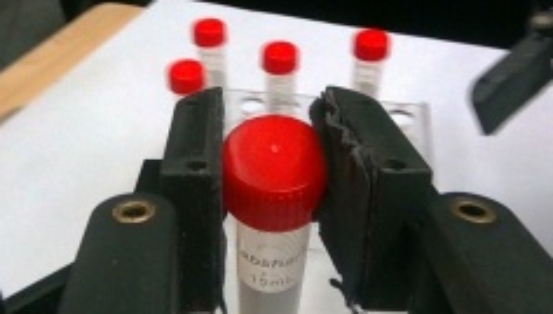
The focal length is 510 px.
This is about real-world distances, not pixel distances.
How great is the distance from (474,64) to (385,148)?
0.460 metres

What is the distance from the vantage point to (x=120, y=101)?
18.20 inches

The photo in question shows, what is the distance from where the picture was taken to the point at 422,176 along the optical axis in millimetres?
72

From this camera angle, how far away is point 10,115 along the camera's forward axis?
1.574ft

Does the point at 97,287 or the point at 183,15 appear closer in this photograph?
the point at 97,287

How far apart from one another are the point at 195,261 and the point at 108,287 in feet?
0.076

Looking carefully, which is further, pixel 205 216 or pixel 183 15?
pixel 183 15

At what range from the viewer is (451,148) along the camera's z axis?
41.3 cm

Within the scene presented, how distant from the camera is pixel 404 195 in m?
0.073

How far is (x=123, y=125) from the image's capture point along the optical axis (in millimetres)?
438

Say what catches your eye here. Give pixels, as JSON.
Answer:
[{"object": "clear rack", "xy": [411, 115]}, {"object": "clear tube", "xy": [270, 301]}]

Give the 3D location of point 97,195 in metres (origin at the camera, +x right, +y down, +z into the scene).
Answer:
(-0.136, 0.029, 0.378)

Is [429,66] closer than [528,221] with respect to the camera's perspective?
No

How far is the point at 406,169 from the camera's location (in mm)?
72

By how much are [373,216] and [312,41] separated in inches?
18.78

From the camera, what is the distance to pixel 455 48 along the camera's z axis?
52.1cm

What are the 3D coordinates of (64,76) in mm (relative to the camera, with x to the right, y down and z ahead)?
(-232, -88, 531)
